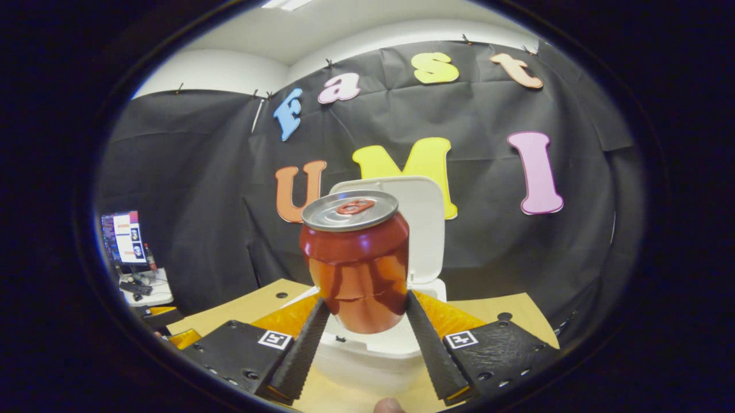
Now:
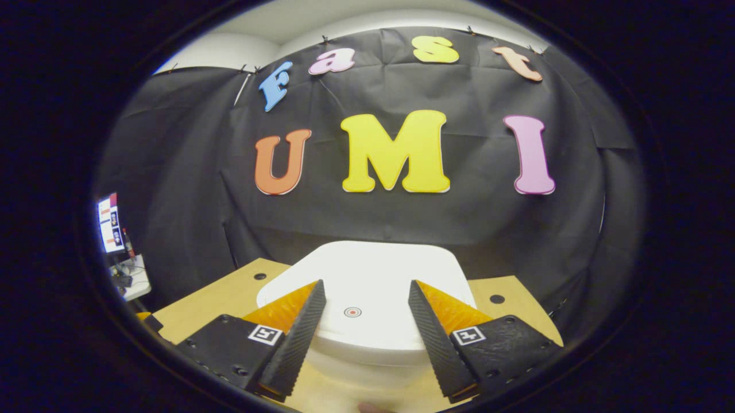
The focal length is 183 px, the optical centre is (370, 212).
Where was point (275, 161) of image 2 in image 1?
[295, 191]
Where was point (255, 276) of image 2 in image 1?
[277, 295]
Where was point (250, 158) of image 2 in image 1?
[270, 186]
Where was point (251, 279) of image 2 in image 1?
[273, 297]
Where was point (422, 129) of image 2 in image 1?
[429, 159]
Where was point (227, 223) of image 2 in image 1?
[251, 246]
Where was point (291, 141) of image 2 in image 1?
[308, 172]
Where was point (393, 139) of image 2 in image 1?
[401, 169]
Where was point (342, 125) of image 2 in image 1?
[354, 157]
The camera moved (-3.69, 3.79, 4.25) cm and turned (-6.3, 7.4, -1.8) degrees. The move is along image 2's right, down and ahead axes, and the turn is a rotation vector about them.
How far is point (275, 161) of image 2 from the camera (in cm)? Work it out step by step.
Match in image 1: (295, 191)
Lens distortion: too large to triangulate
Depth ≈ 67.2 cm
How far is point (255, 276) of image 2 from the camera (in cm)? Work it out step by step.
Match in image 1: (277, 295)
Lens distortion: too large to triangulate
Depth ≈ 59.2 cm
